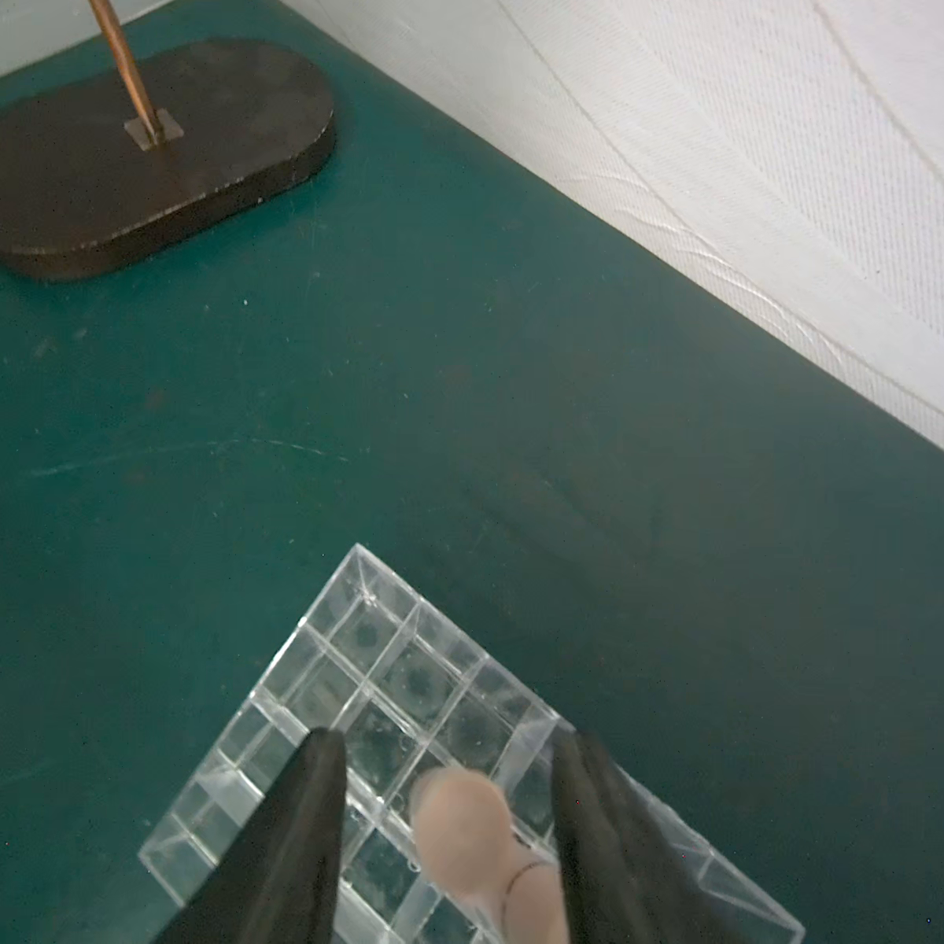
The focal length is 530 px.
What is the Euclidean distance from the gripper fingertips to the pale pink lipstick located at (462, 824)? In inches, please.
0.6 in
